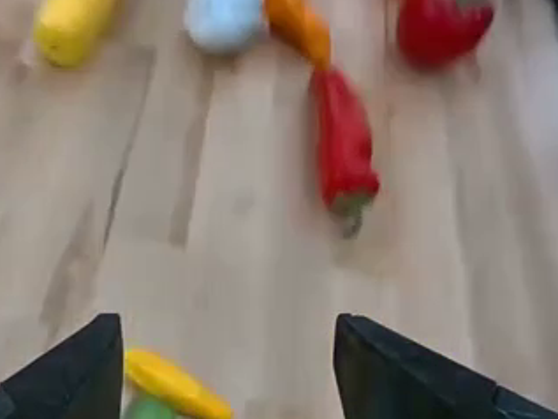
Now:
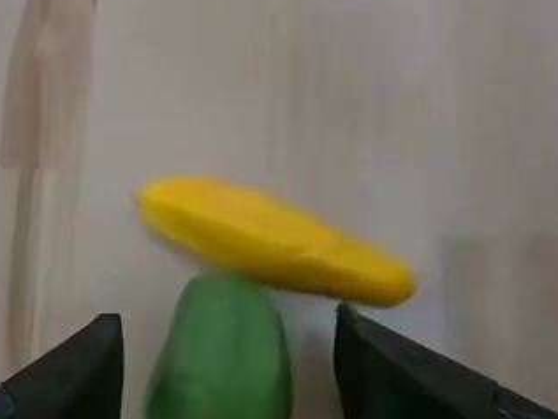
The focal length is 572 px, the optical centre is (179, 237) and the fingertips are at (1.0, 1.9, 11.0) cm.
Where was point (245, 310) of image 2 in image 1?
[161, 413]
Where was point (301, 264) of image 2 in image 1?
[186, 400]
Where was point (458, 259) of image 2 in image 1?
[251, 413]
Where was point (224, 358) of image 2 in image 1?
out of view
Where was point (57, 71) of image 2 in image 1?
[78, 282]
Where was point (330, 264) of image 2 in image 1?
[198, 402]
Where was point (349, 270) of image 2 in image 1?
[205, 406]
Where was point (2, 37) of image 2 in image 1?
[52, 258]
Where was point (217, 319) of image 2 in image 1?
[148, 416]
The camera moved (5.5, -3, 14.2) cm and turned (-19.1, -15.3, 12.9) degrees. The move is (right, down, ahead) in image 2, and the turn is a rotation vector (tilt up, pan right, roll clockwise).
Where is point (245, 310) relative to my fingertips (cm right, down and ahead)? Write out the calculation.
Same point in image 1: (161, 413)
Lens distortion: small
Without the rotation = (161, 413) rotated by (19.1, 15.3, -12.9) degrees = (332, 202)
Disparity in y = 202 − 310 = -108 px
Pixels from centre = 202 − 237 = -35 px
Depth = (focal length × move down − pixels from centre × move ahead) ÷ disparity = (572 × (-3) − (-35) × 14.2) ÷ (-108) = (-1716 − (-497)) ÷ (-108) = -1219 ÷ (-108) = 11.3 cm
Right of the camera = (x − centre x) × depth ÷ focal length = (245 − 179) × 11.3 ÷ 572 = 1.3 cm
Down from the camera = (y − centre y) × depth ÷ focal length = (310 − 237) × 11.3 ÷ 572 = 1.4 cm
Offset = (right, down, depth) − fingertips = (1.3, 1.4, 11.3) − (1.0, 1.9, 11.0) = (0.3, -0.5, 0.3) cm
If I closed now, would that point be between the fingertips? yes
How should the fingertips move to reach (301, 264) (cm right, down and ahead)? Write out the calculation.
Same point in image 1: (186, 400)
Lens distortion: small
Without the rotation = (186, 400) rotated by (19.1, 15.3, -12.9) degrees = (356, 185)
Disparity in y = 185 − 264 = -79 px
Pixels from centre = 185 − 237 = -52 px
Depth = (focal length × move down − pixels from centre × move ahead) ÷ disparity = (572 × (-3) − (-52) × 14.2) ÷ (-79) = (-1716 − (-738.4)) ÷ (-79) = -977.6 ÷ (-79) = 12.4 cm
Right of the camera = (x − centre x) × depth ÷ focal length = (301 − 179) × 12.4 ÷ 572 = 2.6 cm
Down from the camera = (y − centre y) × depth ÷ focal length = (264 − 237) × 12.4 ÷ 572 = 0.6 cm
Offset = (right, down, depth) − fingertips = (2.6, 0.6, 12.4) − (1.0, 1.9, 11.0) = (1.6, -1.3, 1.4) cm
If I closed now, would that point be between the fingertips? no
